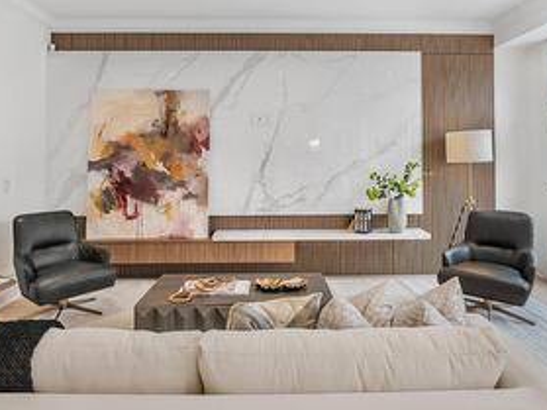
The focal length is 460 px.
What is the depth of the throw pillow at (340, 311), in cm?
170.3
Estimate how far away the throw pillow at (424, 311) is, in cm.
169.2
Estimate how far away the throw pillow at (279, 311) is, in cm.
178.1
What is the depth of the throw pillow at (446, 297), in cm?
182.0
